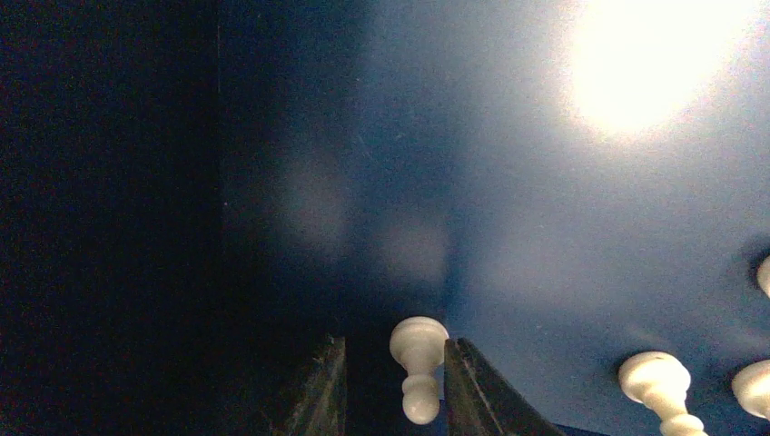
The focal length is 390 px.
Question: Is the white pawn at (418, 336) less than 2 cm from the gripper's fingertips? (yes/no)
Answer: Yes

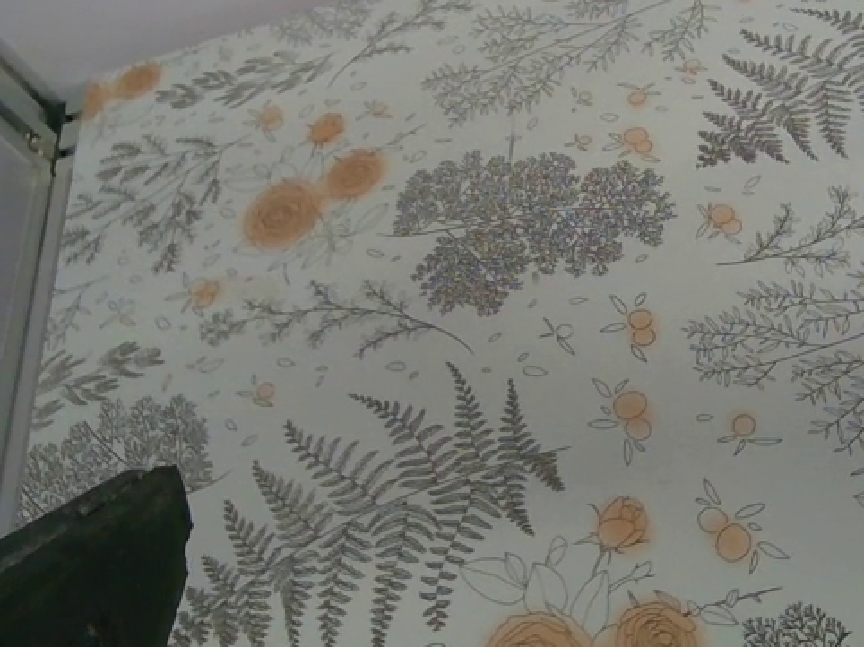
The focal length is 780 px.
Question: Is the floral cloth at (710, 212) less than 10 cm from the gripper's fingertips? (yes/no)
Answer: No

